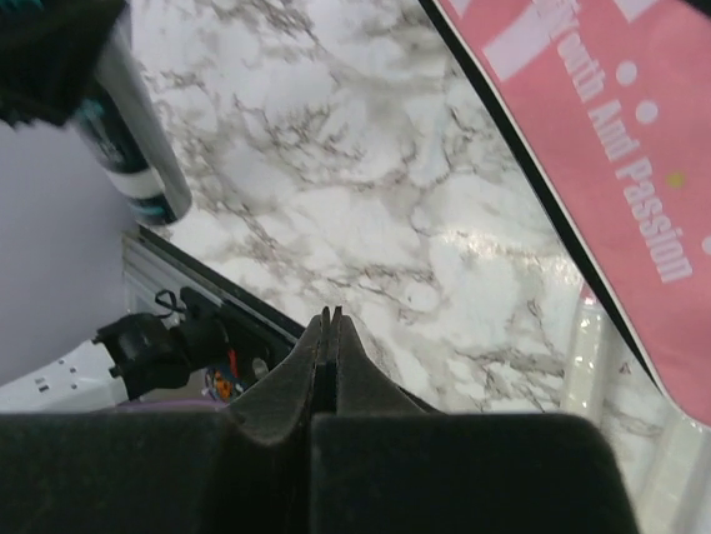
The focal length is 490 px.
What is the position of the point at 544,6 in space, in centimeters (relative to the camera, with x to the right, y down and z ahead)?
(11.4, -15.7, 29.2)

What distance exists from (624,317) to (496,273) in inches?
4.10

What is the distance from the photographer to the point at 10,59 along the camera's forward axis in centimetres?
25.1

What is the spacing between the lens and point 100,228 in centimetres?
76.5

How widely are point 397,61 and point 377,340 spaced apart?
244 mm

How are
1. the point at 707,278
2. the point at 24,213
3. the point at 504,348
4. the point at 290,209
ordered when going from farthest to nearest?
the point at 24,213, the point at 290,209, the point at 504,348, the point at 707,278

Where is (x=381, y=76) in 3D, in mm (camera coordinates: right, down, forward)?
(22, -156, 401)

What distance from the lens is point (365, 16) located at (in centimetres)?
40.0

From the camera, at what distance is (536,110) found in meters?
0.304

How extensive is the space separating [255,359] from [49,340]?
40.6cm

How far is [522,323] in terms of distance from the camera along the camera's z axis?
0.360 meters

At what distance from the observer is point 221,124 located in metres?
0.561

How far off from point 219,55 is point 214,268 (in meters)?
0.256

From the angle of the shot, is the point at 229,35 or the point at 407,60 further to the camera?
the point at 229,35

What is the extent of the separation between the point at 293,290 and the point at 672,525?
1.228ft

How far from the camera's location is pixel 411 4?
0.370 meters

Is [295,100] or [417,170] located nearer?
[417,170]

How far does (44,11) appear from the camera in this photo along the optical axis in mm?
257

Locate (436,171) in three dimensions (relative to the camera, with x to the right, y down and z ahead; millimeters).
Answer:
(64, -74, 384)

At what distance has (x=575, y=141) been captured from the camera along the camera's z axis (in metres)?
0.289

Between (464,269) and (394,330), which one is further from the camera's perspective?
(394,330)

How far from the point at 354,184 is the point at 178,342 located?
304 millimetres

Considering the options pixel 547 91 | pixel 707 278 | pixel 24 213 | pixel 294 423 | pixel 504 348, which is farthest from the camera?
pixel 24 213
